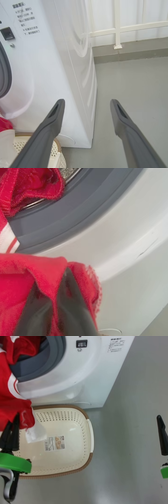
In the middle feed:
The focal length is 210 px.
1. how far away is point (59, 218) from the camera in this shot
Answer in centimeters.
around 20.7cm
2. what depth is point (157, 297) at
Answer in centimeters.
around 34.5cm
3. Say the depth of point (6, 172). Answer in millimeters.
around 217mm
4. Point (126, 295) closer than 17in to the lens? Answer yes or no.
yes
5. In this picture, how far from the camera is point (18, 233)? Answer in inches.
around 8.2in
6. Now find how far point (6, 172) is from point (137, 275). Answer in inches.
around 8.0in
